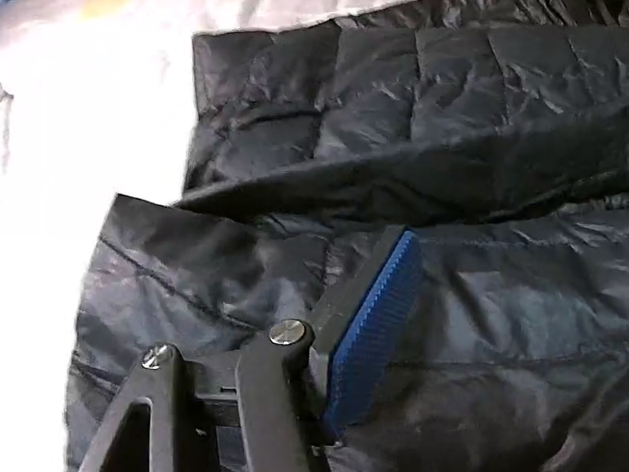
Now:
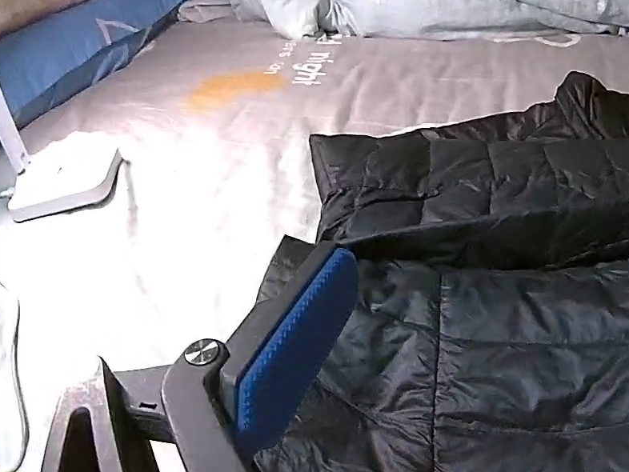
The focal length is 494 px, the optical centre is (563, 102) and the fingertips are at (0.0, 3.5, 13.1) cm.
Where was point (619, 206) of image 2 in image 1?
[597, 123]
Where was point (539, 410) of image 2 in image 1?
[487, 471]
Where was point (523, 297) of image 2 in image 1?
[453, 281]
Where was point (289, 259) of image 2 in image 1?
[117, 232]
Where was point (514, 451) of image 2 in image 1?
out of view
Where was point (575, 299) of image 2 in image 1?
[534, 283]
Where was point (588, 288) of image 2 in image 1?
[554, 259]
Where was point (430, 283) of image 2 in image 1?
[311, 262]
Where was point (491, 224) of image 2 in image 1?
[407, 158]
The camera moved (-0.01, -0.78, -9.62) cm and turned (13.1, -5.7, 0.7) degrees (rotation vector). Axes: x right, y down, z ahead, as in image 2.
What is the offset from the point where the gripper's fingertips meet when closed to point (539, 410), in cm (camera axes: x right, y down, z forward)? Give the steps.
Same point in image 1: (487, 471)
Lens distortion: too large to triangulate
Estimated depth ≈ 17.4 cm
Right of the camera ≈ -1.0 cm
Down from the camera ≈ 12.6 cm
Offset = (right, down, depth) - fingertips = (-1.0, 12.6, 17.4) - (0.0, 3.5, 13.1) = (-1.0, 9.1, 4.3) cm
Between the fingers? no
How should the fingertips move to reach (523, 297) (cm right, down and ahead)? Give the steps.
Same point in image 1: (453, 281)
Lens distortion: significant, but it mostly cancels in the depth
Corrected for the turn = (453, 281) rotated by (-13.1, 5.7, -0.7) degrees = (497, 419)
Parallax in y = 419 - 297 = 122 px
Pixels from centre = 419 - 102 = 317 px
Depth = (focal length * move down - pixels from centre * move ahead) / parallax = (494 * (-0.78) - 317 * (-9.62)) / 122 = (-385.32 - (-3049.54)) / 122 = 2664.22 / 122 = 21.8 cm
Right of the camera ≈ -1.8 cm
Down from the camera ≈ 9.1 cm
Offset = (right, down, depth) - fingertips = (-1.8, 9.1, 21.8) - (0.0, 3.5, 13.1) = (-1.8, 5.6, 8.7) cm
Between the fingers? no
